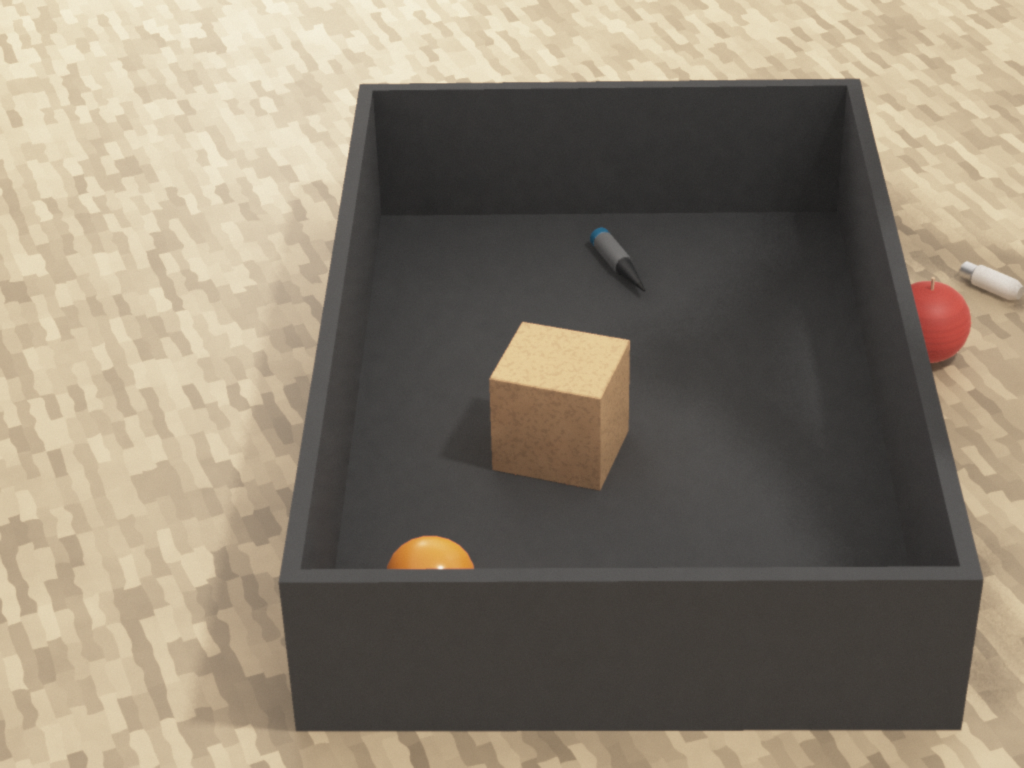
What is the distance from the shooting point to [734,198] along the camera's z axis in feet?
5.631

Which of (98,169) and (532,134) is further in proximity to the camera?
(98,169)

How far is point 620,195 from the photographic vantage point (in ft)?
5.632

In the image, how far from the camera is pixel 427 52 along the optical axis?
6.479 feet

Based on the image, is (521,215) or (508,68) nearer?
(521,215)

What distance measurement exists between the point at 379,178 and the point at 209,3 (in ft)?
1.501

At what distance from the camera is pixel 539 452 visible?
1.431m

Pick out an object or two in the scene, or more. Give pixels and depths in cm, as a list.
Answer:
- marker [615,256]: 164.6 cm

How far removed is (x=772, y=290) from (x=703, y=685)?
1.575ft

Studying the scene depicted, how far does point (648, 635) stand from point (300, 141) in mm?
776

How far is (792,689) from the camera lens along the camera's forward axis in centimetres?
123.1

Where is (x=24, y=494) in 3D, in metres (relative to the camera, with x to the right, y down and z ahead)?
(-0.339, 0.077, 1.450)

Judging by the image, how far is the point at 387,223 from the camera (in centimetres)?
172.2

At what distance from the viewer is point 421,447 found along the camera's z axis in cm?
147.8

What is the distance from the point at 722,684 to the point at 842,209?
0.574m

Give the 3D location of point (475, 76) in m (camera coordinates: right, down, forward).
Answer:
(-0.034, -0.285, 1.934)

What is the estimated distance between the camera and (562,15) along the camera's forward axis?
2.032 m

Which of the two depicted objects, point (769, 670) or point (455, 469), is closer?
point (769, 670)
